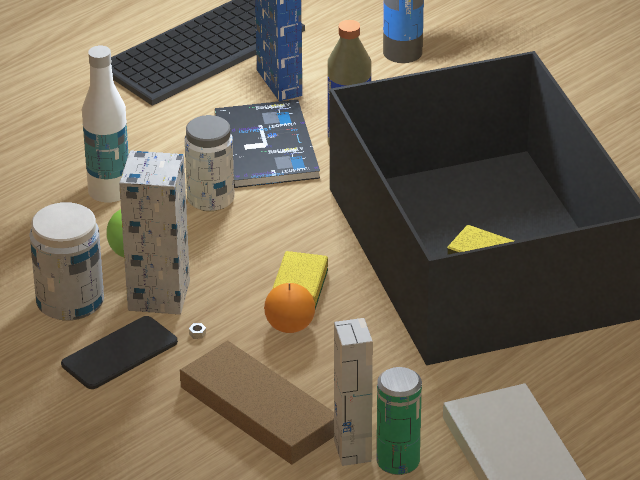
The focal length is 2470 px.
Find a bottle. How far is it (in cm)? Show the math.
Position in the image: (104, 129)
Opposite edges: (83, 125), (126, 122)
Size in the image = sqrt((126 - 83)^2 + (125 - 122)^2) = 43 px
Actual size: about 5.9 cm
Distance from the camera = focal length * actual size / size in the image = 2470 * 5.9 / 43 = 338.9 cm
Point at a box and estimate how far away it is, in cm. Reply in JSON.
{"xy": [259, 401], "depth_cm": 306.5}
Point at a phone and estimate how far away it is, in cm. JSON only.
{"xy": [119, 352], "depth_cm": 317.6}
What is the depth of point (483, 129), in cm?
348.3
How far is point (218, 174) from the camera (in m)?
3.385
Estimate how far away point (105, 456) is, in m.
3.033
